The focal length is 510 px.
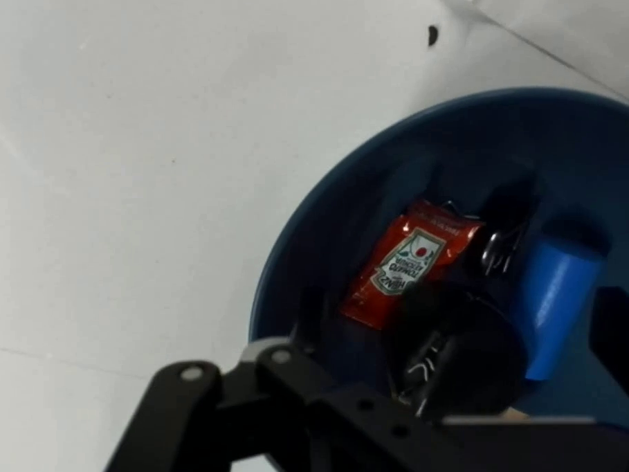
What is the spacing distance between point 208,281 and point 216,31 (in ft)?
0.338

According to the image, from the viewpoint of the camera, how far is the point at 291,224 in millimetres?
158

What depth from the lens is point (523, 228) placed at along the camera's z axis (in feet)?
0.678

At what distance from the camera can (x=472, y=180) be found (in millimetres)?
208

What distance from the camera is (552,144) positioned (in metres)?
0.186

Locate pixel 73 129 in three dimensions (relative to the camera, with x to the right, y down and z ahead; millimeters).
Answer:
(-90, -40, 203)

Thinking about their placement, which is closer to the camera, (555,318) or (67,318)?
(555,318)

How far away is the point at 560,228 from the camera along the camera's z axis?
210mm

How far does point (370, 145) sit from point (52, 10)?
0.124 meters

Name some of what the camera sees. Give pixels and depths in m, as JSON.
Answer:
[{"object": "black clip", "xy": [499, 249], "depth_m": 0.204}, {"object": "red ketchup packet", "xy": [406, 264], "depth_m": 0.208}, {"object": "blue cylinder", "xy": [555, 299], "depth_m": 0.200}]

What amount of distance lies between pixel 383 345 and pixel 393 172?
75 millimetres

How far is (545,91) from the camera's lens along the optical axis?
14.4 centimetres

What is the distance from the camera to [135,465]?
3.44 inches

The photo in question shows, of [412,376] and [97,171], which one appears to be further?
[97,171]

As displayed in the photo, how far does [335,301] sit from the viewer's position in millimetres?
221

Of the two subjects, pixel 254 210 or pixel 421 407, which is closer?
pixel 421 407

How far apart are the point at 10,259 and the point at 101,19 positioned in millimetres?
105

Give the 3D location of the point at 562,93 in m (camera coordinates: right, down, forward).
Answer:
(0.074, -0.042, 0.145)
